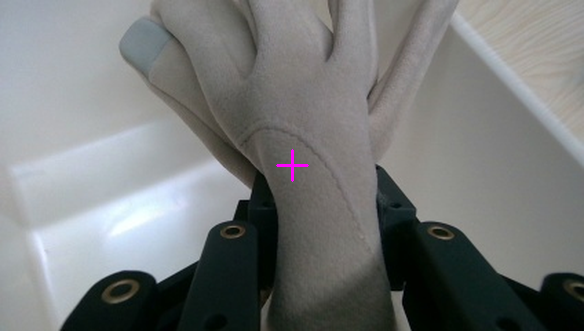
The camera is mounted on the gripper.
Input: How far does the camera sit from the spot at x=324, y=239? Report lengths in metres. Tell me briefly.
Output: Approximately 0.075 m.
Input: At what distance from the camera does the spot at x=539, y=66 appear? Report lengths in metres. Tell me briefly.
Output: 0.346 m from the camera.
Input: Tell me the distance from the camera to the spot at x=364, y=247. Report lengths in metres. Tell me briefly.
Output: 0.074 m or so.
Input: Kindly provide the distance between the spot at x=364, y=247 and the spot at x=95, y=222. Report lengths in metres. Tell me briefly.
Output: 0.237 m
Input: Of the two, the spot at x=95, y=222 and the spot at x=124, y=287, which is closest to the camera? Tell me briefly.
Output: Closer: the spot at x=124, y=287
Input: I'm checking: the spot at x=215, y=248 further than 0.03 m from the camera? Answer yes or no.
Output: Yes.
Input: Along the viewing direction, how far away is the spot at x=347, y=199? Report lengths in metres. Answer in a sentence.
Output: It's about 0.079 m away.
